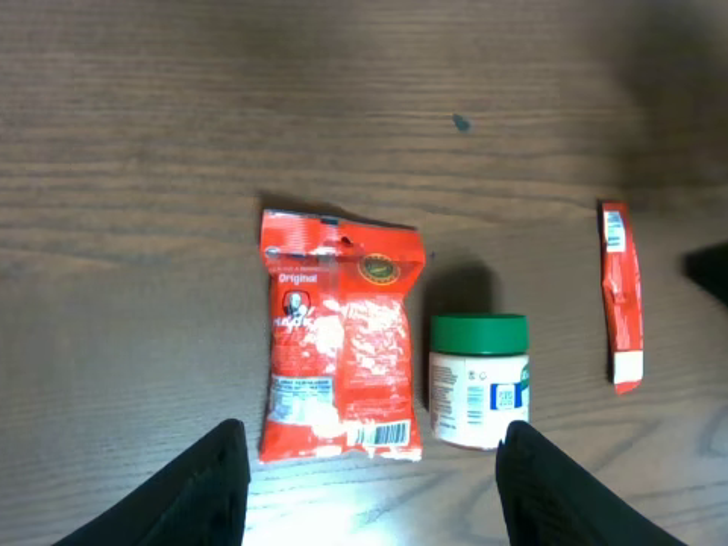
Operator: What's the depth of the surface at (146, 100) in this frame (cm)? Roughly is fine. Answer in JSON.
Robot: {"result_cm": 33}
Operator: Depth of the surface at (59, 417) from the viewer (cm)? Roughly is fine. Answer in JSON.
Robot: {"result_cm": 31}
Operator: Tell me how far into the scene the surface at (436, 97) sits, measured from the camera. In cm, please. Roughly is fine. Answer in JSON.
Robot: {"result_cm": 37}
